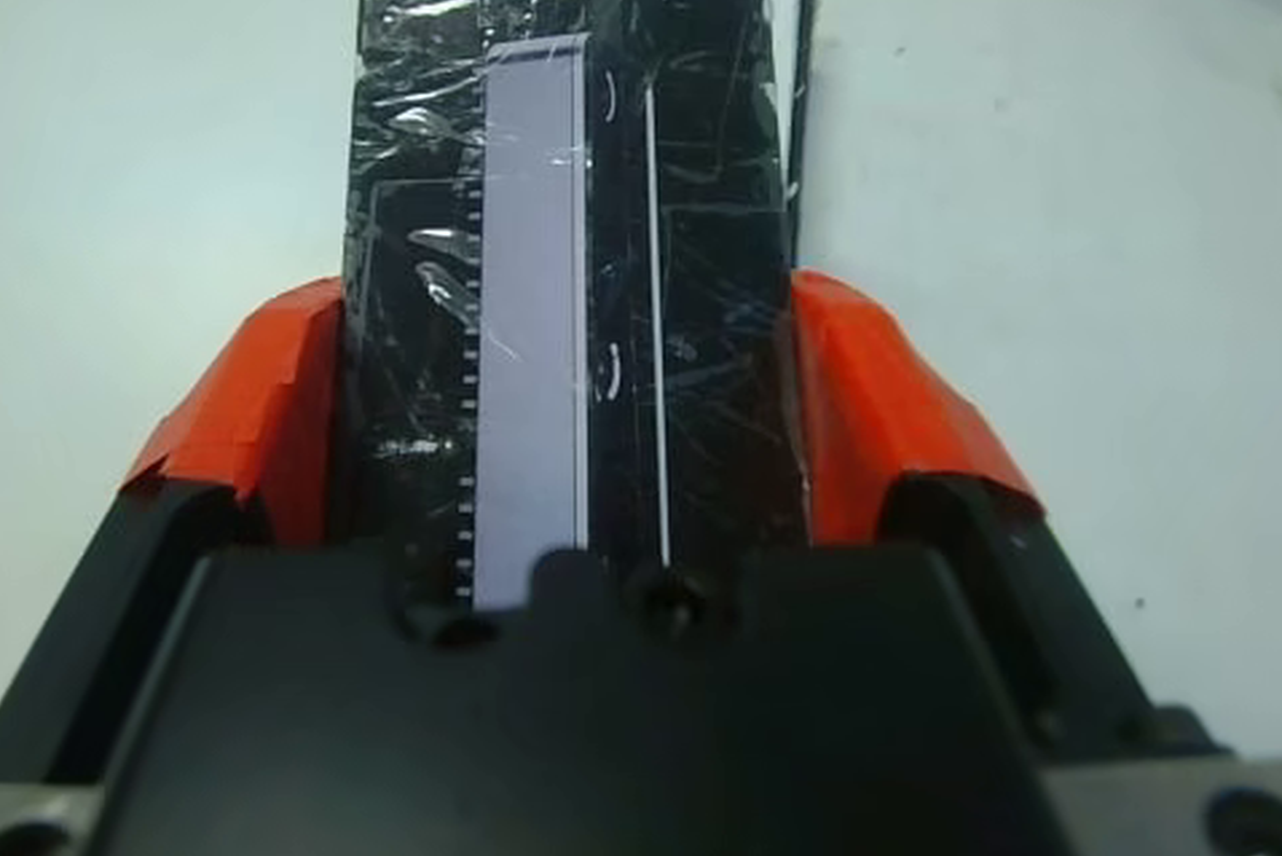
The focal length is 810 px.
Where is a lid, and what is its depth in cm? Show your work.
Position in the image: (569, 234)
Edges: (348, 277), (788, 280)
Apparent size = sqrt((788 - 348)**2 + (280 - 277)**2) = 440 px
Real size ~ 6.1 cm
Depth = focal length * real size / apparent size = 810 * 6.1 / 440 = 11.2 cm
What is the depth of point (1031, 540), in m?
0.074
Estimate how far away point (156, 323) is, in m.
0.179
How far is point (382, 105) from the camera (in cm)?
11.9
